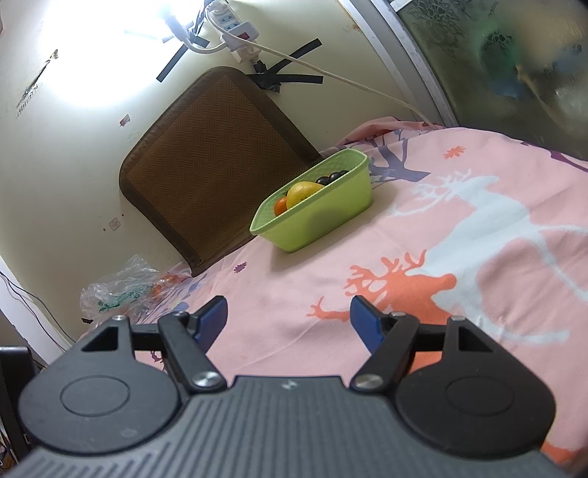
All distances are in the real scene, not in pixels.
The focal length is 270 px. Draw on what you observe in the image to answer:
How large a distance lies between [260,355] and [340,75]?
56.2 cm

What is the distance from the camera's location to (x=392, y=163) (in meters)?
0.39

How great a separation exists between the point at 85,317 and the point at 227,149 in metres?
0.73

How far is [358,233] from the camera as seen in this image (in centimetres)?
28.8

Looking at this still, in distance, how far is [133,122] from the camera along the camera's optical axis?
0.52 m

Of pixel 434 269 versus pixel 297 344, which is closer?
pixel 434 269

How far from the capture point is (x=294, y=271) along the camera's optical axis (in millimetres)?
308

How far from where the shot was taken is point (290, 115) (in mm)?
545

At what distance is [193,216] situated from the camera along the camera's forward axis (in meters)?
0.60

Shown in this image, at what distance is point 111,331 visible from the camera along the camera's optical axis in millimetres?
73

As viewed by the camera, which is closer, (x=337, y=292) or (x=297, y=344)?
(x=297, y=344)

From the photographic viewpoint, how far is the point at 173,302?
504 mm

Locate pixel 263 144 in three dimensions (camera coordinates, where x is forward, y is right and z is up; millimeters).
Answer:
(544, -50, 190)

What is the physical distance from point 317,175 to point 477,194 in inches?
11.47

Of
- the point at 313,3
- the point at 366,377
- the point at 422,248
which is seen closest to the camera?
the point at 366,377

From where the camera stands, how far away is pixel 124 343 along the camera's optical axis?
2.62 inches

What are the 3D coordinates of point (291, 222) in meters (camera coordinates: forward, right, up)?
(0.321, 0.004, 0.017)

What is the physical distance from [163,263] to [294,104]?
497 mm

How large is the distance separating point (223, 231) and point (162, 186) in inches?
6.92

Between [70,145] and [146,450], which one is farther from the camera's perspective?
[70,145]

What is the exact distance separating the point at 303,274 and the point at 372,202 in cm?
12.7

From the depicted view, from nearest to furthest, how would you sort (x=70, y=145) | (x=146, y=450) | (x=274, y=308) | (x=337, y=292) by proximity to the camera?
(x=146, y=450), (x=337, y=292), (x=274, y=308), (x=70, y=145)

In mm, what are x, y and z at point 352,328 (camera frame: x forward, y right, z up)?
(184, 46, -65)
